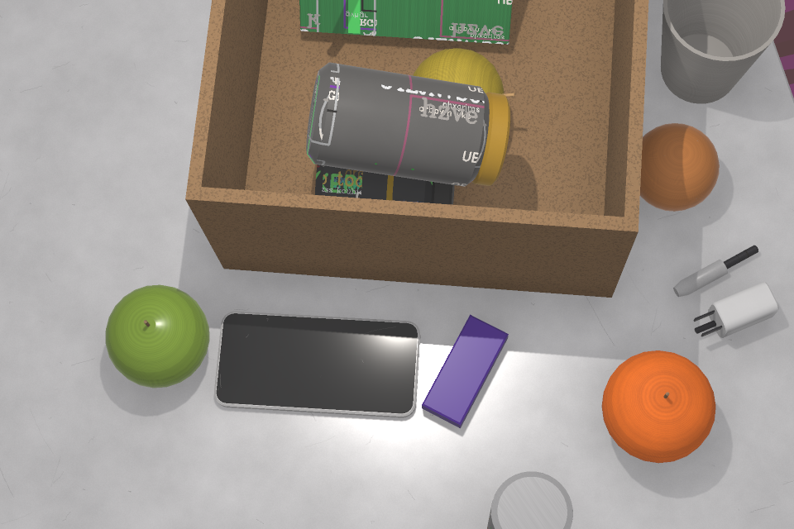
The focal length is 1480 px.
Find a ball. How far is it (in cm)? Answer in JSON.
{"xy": [677, 167], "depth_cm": 108.6}
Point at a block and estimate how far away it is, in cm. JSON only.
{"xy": [465, 371], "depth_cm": 109.9}
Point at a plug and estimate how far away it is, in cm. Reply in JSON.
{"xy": [739, 311], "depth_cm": 109.0}
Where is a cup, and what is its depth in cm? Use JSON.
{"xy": [714, 38], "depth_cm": 117.9}
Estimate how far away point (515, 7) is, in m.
1.194
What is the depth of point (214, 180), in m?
1.031
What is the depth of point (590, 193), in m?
1.148
